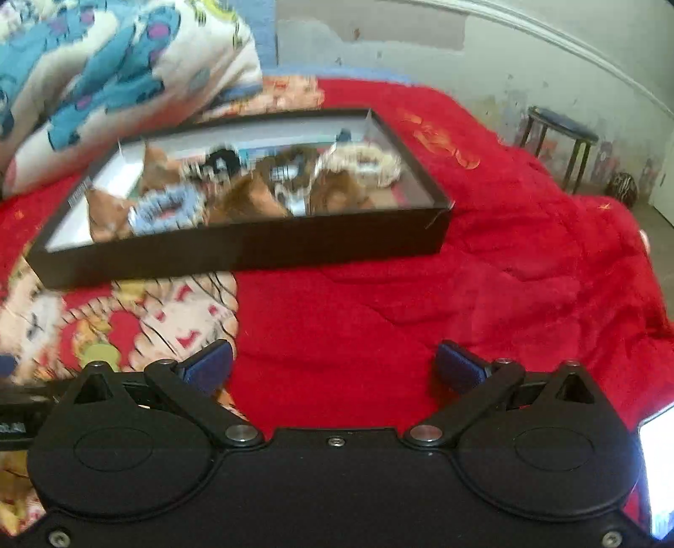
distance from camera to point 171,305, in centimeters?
about 17.1 centimeters
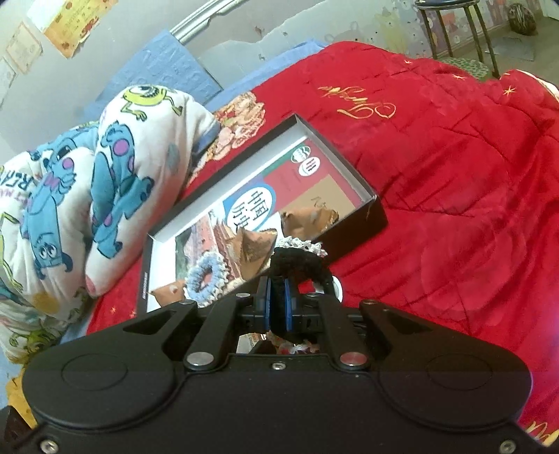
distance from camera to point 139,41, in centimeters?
about 78.7 centimeters
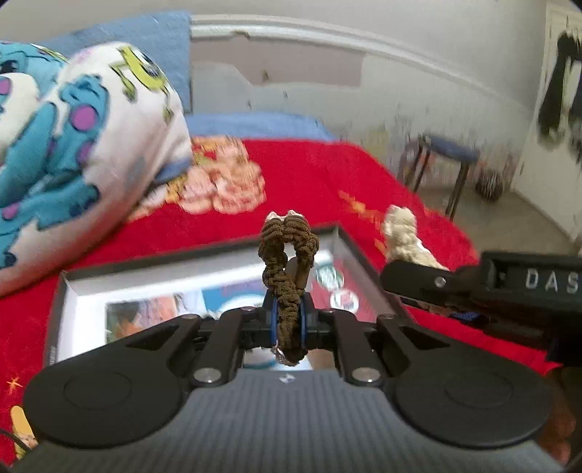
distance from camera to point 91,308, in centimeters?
about 21.3 centimeters
